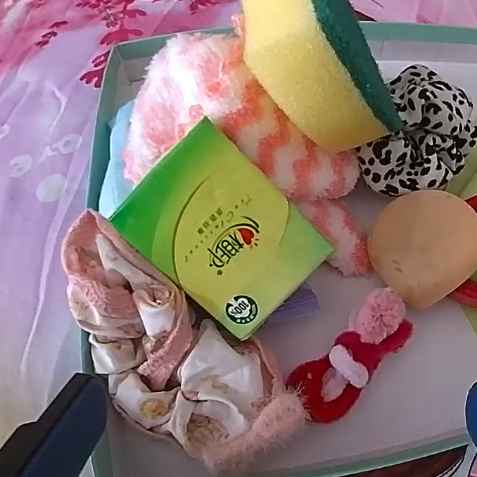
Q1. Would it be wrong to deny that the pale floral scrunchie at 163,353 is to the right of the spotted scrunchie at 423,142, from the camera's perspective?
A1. no

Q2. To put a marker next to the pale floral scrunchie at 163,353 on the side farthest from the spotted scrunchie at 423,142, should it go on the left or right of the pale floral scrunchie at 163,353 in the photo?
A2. left

